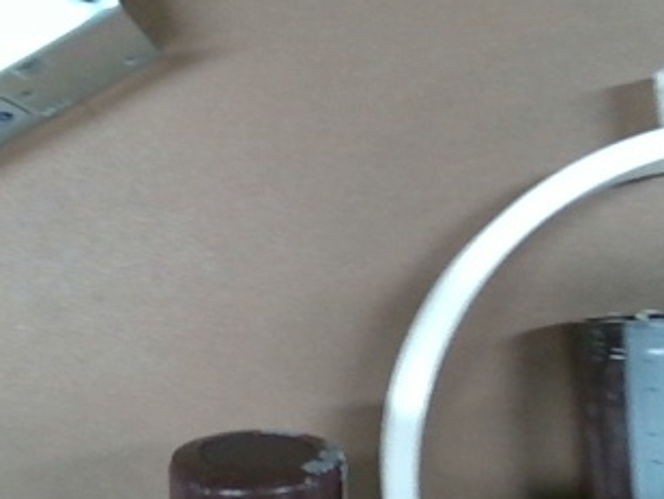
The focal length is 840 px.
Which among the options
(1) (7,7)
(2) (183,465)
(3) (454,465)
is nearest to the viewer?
(2) (183,465)

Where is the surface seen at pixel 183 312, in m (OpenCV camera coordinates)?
(-0.039, 0.017, 0.219)

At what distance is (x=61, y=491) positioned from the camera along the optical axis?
0.217 m

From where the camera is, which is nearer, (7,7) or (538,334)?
(7,7)

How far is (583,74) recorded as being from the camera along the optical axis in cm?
21.9

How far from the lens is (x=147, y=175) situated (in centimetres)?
22.2

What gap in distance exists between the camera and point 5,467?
0.717ft

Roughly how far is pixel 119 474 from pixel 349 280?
0.080m

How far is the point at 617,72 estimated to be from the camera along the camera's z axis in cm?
21.9

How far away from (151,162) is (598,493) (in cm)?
13.9

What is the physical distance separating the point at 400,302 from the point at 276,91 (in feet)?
0.212

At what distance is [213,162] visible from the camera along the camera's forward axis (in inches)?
8.71

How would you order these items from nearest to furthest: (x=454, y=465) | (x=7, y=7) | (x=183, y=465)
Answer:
(x=183, y=465) → (x=7, y=7) → (x=454, y=465)

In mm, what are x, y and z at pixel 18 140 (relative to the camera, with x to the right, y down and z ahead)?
(-85, -29, 223)

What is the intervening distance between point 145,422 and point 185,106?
85 mm

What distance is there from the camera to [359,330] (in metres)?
0.218

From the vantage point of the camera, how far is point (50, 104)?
215 mm

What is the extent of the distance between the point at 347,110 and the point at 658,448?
0.367 ft

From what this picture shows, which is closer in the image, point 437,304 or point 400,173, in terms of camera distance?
point 437,304

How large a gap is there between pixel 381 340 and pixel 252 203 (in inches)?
1.95

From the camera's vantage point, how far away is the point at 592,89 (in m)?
0.219

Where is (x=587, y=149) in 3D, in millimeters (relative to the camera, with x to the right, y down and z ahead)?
(66, -26, 218)

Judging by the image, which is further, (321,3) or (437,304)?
(321,3)
